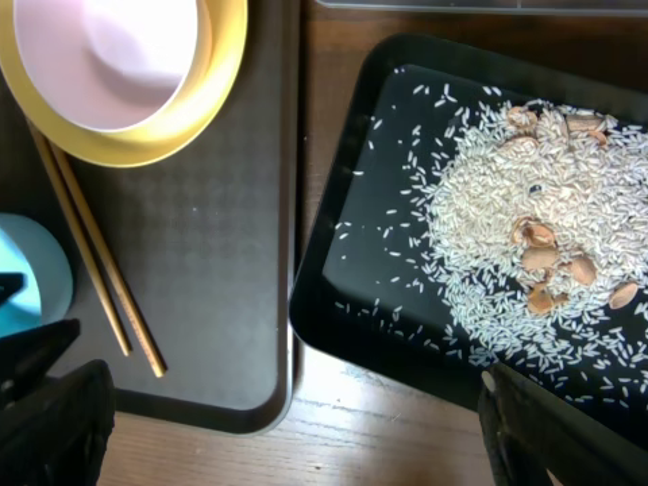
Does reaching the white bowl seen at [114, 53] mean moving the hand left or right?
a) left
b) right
a
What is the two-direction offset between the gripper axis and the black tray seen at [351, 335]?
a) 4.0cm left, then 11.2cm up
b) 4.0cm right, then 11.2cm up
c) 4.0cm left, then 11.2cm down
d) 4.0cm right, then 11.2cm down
d
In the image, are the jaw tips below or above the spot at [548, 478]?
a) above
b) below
a
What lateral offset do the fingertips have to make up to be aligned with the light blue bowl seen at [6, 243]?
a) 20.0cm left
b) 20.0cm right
a
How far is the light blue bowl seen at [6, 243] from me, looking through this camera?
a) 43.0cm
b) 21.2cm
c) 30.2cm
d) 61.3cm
c
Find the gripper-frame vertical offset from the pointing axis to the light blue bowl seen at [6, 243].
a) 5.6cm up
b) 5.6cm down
b
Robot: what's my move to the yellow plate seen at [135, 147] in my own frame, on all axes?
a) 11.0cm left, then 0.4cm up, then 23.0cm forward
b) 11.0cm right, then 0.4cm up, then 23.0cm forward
a
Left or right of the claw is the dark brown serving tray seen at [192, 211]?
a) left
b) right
a
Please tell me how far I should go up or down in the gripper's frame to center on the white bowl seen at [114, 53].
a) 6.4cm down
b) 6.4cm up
b
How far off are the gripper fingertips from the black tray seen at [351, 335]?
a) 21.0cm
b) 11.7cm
a
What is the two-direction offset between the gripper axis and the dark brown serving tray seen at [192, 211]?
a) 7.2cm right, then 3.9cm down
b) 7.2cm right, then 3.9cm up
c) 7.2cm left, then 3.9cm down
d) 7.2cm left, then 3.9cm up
c
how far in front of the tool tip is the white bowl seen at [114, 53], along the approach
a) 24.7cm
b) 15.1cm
a
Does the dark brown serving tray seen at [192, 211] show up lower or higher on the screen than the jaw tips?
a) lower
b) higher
b
